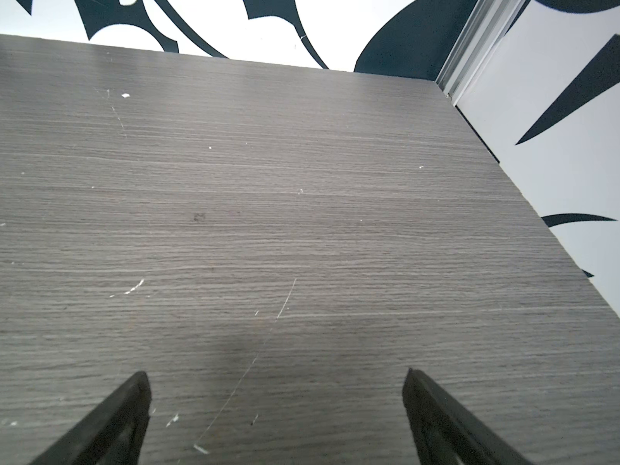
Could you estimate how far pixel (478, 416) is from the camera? 15.2 cm
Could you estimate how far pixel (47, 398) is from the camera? 10.9 cm
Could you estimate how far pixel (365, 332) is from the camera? 16.5 cm
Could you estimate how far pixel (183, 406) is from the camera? 12.1 cm
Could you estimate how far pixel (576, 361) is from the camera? 18.8 cm
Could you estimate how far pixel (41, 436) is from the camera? 10.1 cm
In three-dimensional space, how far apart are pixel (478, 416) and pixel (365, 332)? 6.8 cm
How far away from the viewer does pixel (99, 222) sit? 16.7 cm
